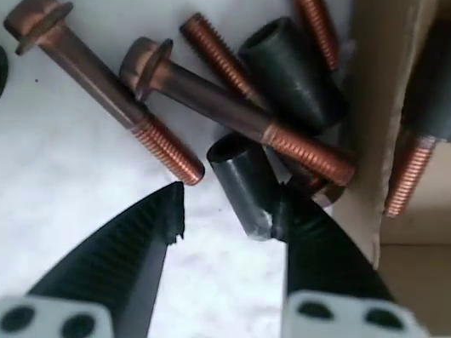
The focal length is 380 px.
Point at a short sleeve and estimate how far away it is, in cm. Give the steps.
Position in the image: (248, 180)
Endpoints: (229, 200), (275, 176)
Span in pixels = √((275 − 229)² + (200 − 176)²) = 52 px
True span ≈ 2.0 cm
Depth = focal length × true span ÷ span in pixels = 380 × 2.0 ÷ 52 = 14.6 cm
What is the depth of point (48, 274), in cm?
8.8
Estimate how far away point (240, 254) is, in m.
0.17
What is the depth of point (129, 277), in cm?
9.0
